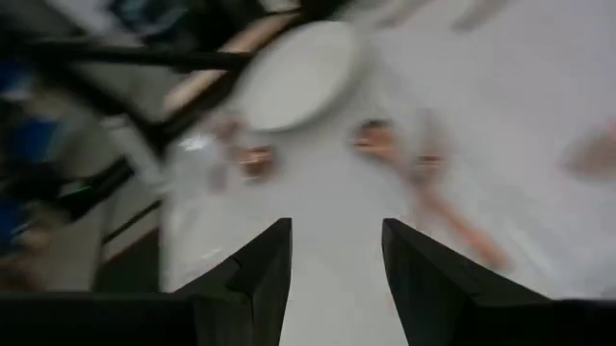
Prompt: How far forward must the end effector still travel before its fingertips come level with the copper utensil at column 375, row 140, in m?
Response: Around 0.22 metres to go.

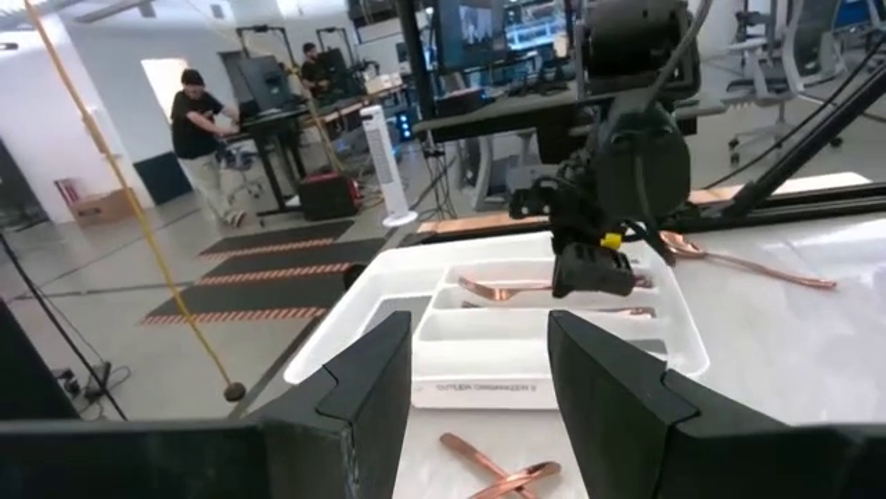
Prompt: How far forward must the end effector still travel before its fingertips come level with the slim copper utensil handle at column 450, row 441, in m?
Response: Around 0.21 metres to go.

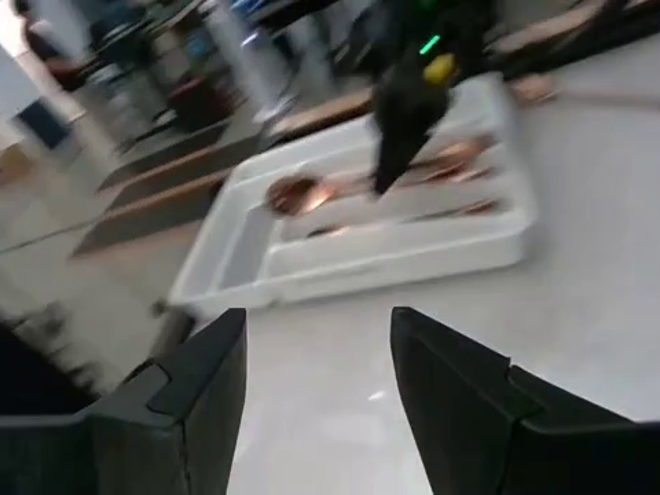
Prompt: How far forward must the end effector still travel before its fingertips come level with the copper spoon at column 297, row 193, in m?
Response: Around 0.33 metres to go.

